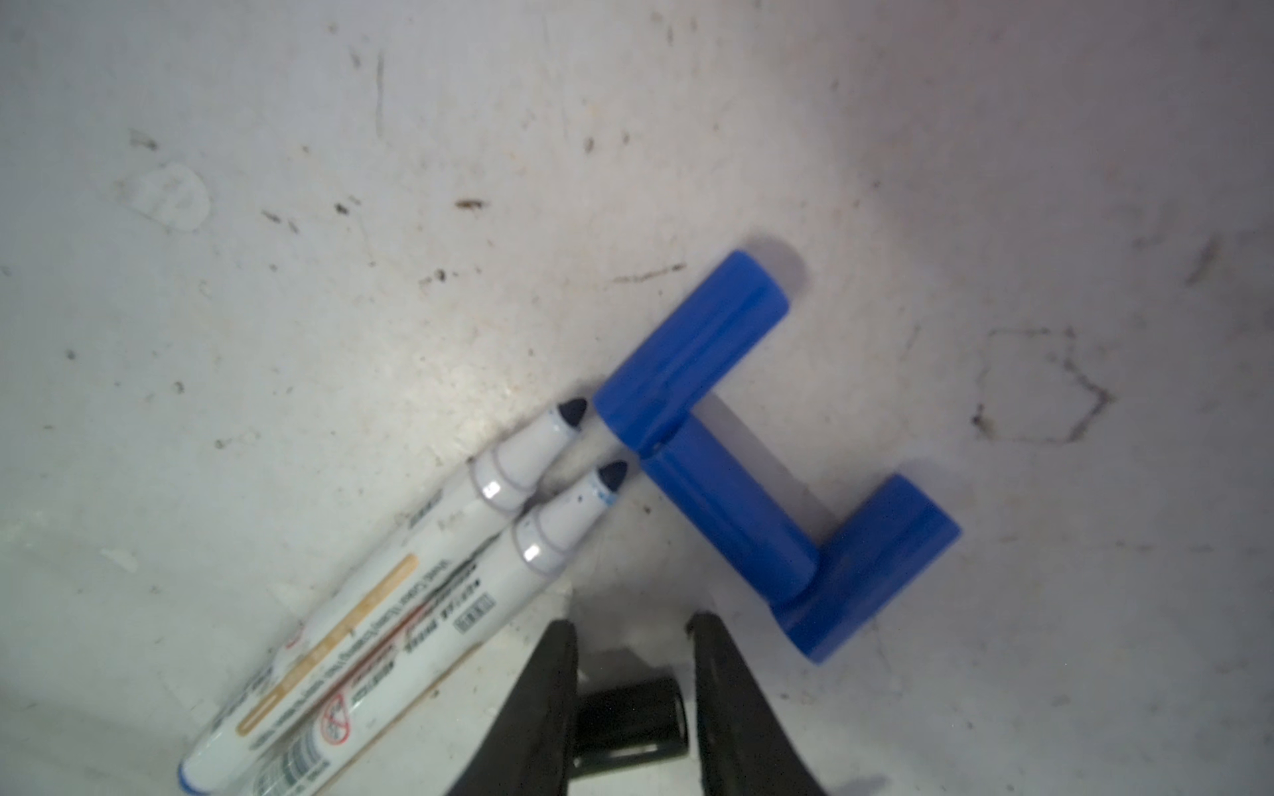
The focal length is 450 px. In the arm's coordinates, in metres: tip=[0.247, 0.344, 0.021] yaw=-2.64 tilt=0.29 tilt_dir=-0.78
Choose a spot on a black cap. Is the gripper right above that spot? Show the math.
Black cap: pixel (631, 724)
Where the gripper would land: (626, 628)
Offset right in the picture ≈ 0.002 m
Offset up in the picture ≈ -0.016 m
Picture right, in the arm's axes = (cos(yaw), sin(yaw)) = (cos(-2.64), sin(-2.64)) = (-0.877, -0.481)
Picture up, in the arm's axes = (-sin(yaw), cos(yaw)) = (0.481, -0.877)
Move = offset right * picture right + offset up * picture up = 0.002 * (-0.877, -0.481) + (-0.016) * (0.481, -0.877) = (-0.009, 0.013) m
Target = tip + move = (0.247, 0.344) + (-0.009, 0.013) = (0.238, 0.357) m
Length of the move = sqrt((-0.009)^2 + 0.013^2) = 0.016 m
Lined up (within 0.02 m)? 0.016 < 0.02, so yes
